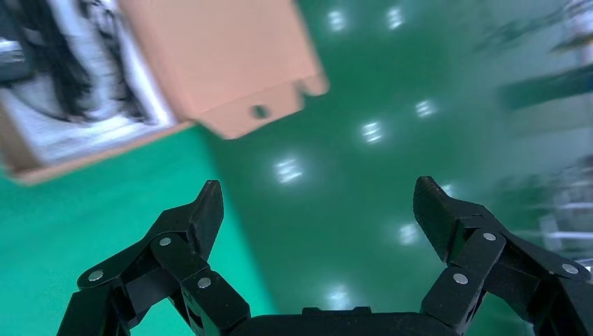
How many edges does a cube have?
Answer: A cube has twelve edges.
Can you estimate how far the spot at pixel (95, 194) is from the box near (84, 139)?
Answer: approximately 2.5 inches
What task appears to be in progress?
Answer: The purpose is not certain, but the gripper appears to be positioned near a box of cables, with nothing visibly held between its fingers.
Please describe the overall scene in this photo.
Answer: The photo shows a blurry view past two black gripper fingers at the lower edge. A cardboard box holding dark cables lies at the upper left, near a bright green surface. A glossy dark green area with reflected lights fills much of the rest of the view.
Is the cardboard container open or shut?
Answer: The cardboard container is open.
